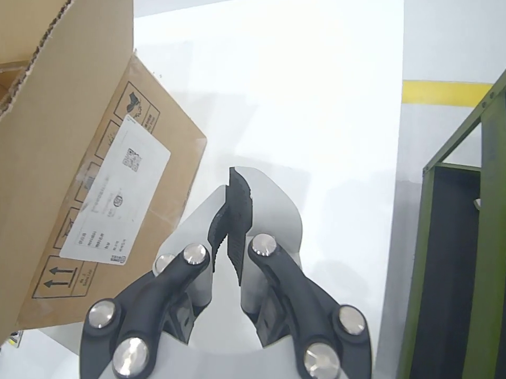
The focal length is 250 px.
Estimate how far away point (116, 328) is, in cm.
6.6
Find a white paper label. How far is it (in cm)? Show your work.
Pixel: (104, 230)
Endpoints: (90, 261), (151, 134)
Span in the image = √((151 - 90)² + (261 - 134)²) = 141 px
True span ≈ 12.4 cm
Depth = focal length × true span / span in the image = 250 × 12.4 / 141 = 22.0 cm
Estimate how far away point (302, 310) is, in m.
0.07
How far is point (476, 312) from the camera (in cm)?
33.1
